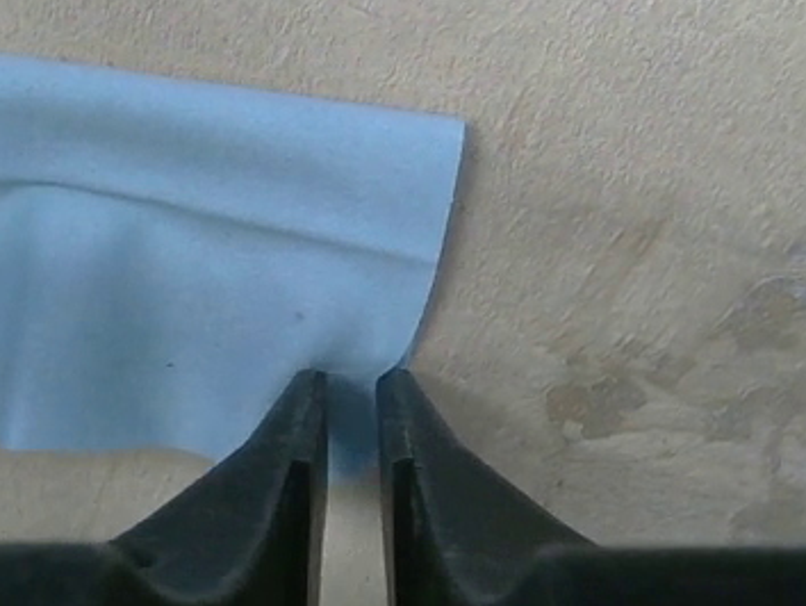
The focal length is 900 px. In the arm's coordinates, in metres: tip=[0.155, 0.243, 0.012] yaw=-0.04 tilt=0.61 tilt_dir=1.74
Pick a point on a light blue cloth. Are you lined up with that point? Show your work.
Light blue cloth: pixel (51, 256)
Spot straight below the gripper: (355, 389)
Offset right in the image ≈ -0.050 m
Offset up in the image ≈ 0.023 m
Image right, in the arm's axes = (cos(yaw), sin(yaw)) = (cos(-0.04), sin(-0.04)) = (0.999, -0.040)
Image up, in the arm's axes = (-sin(yaw), cos(yaw)) = (0.040, 0.999)
Move = offset right × image right + offset up × image up = -0.050 × (0.999, -0.040) + 0.023 × (0.040, 0.999) = (-0.049, 0.025) m
New position = tip + move = (0.155, 0.243) + (-0.049, 0.025) = (0.106, 0.268) m
Distance to move = √((-0.049)² + 0.025²) = 0.055 m
Lined up (within 0.02 m)? 0.055 ≥ 0.02, so no
